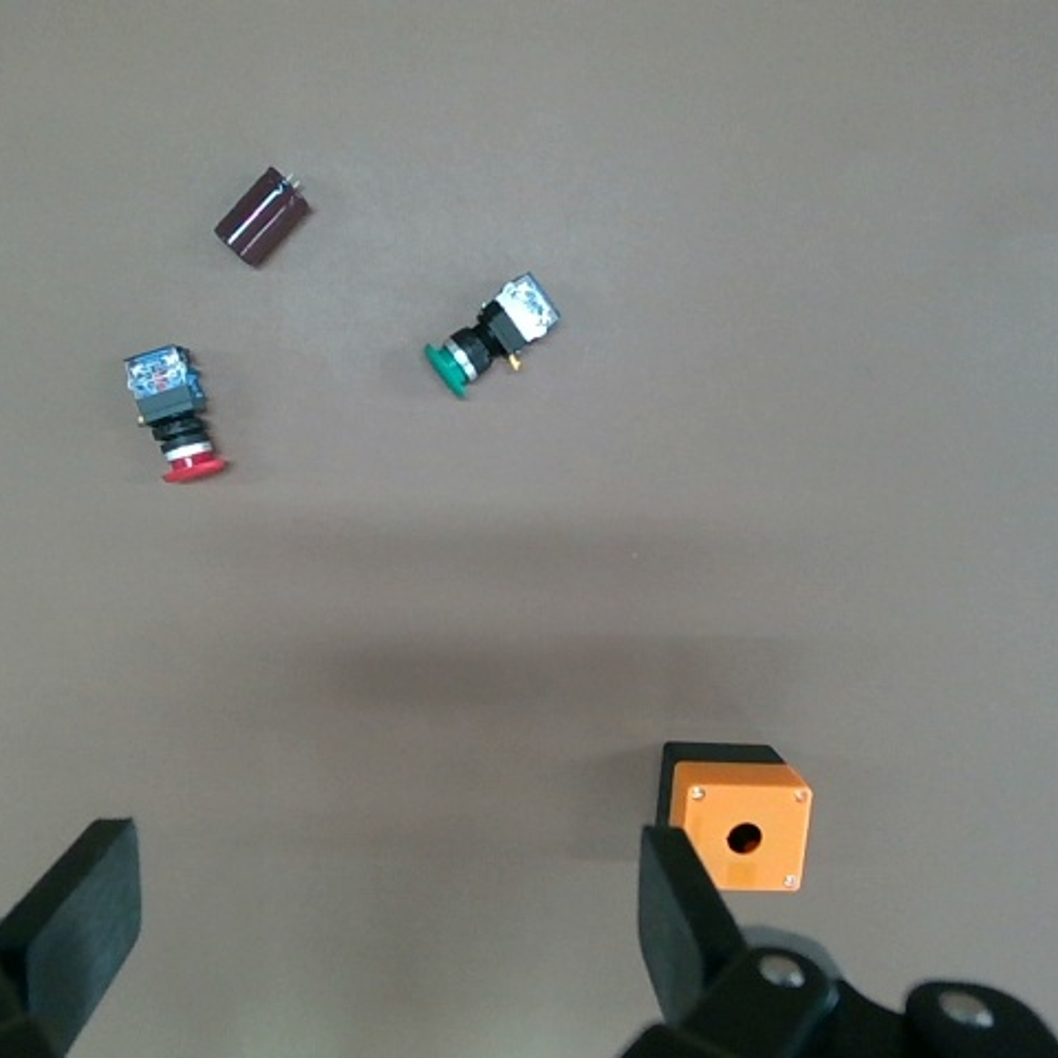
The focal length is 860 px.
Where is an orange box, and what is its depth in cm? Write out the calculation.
Pixel: (739, 799)
Opposite edges: (730, 890), (738, 746)
Size in pixels = sqrt((738 - 730)^2 + (890 - 746)^2) = 144 px
Physical size: about 9.1 cm
Distance = focal length * physical size / size in pixels = 860 * 9.1 / 144 = 54.3 cm
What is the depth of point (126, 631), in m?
0.564
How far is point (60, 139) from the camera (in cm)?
50.9
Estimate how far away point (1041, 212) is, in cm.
51.9
